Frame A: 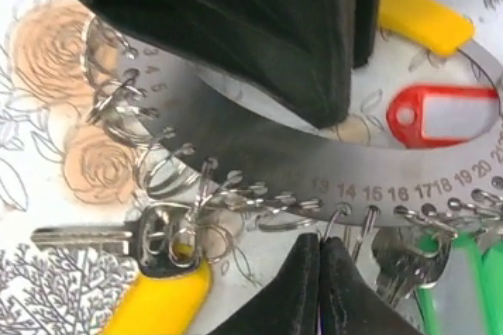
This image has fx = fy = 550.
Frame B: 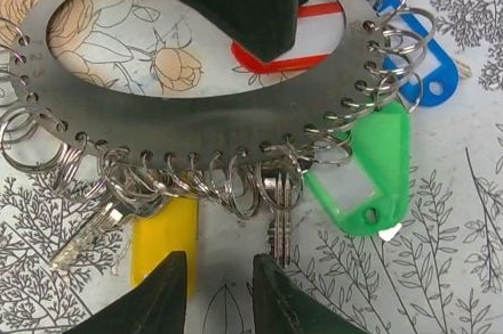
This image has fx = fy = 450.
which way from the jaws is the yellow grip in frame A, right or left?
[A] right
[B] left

[A] right

